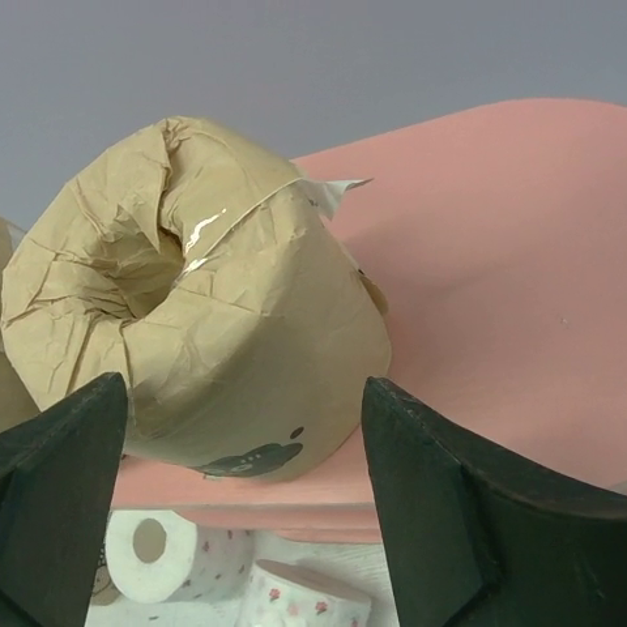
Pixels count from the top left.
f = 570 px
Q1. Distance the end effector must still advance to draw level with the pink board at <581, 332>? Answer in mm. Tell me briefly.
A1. Roughly 47 mm.

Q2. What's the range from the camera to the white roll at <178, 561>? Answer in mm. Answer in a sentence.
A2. Its depth is about 519 mm.

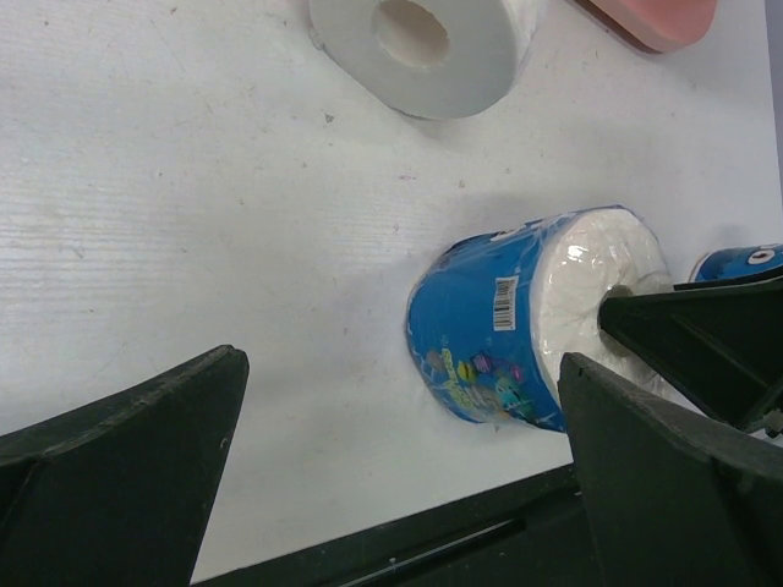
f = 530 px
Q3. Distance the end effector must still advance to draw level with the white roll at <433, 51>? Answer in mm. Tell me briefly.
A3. Roughly 178 mm.

